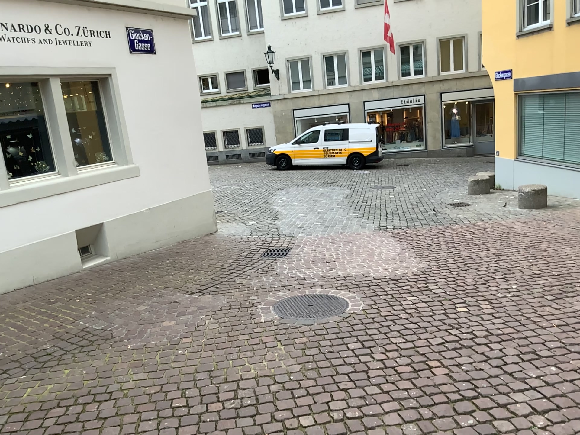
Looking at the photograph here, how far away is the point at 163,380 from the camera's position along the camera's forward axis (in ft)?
10.6

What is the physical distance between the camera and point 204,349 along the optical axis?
3703 mm

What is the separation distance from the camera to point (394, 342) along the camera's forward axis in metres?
3.55

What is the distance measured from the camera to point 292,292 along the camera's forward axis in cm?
493

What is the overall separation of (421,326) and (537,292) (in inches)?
52.7

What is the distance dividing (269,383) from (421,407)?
953 millimetres

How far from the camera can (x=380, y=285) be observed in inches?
195

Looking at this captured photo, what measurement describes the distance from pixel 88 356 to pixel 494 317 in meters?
3.23

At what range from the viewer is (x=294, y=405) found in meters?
2.78

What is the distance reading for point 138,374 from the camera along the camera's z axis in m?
3.36

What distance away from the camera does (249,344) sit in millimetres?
3725

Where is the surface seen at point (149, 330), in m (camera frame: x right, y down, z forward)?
(-1.18, 0.98, 4.18)

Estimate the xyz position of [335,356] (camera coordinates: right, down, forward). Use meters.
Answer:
(0.36, 0.98, 3.40)

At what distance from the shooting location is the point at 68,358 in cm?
374

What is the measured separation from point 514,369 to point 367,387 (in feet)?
3.07

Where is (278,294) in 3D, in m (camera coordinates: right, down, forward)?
(-0.06, 0.78, 4.89)
